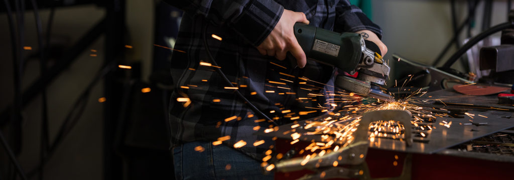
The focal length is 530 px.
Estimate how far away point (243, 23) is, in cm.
134.0
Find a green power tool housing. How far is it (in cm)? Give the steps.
Pixel: (346, 59)
Opposite edges: (295, 23), (393, 99)
Apparent size = sqrt((393 - 295)**2 + (99 - 23)**2) = 124 px
Actual size ~ 34.0 cm
Depth = focal length * actual size / apparent size = 530 * 34.0 / 124 = 145.3 cm
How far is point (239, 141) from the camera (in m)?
1.391
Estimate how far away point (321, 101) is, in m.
1.586
